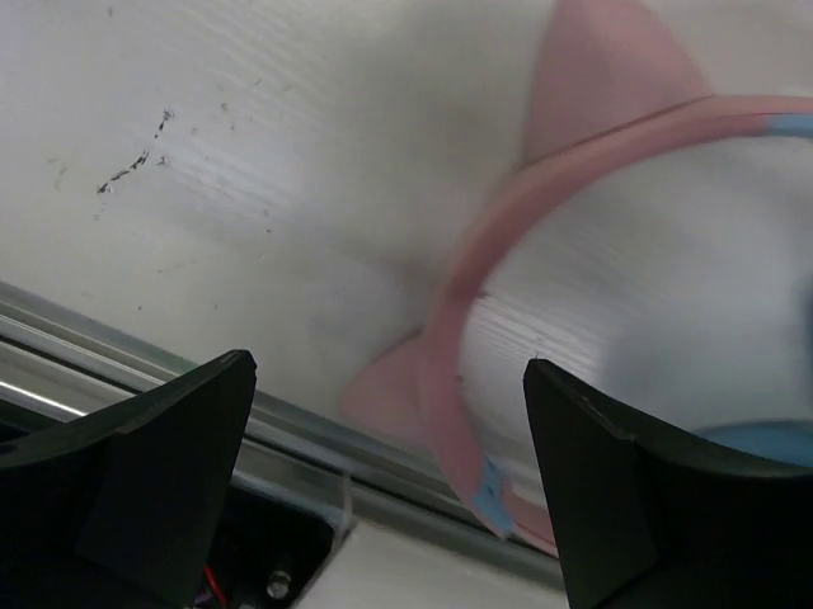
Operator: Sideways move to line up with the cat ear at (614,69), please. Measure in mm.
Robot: right 67 mm
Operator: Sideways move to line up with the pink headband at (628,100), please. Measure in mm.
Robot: right 73 mm
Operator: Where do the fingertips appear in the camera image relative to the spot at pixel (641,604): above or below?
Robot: above
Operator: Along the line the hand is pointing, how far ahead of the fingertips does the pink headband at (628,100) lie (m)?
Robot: about 0.062 m
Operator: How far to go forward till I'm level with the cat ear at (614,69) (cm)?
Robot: about 6.6 cm
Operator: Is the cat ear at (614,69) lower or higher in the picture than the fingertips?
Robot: higher
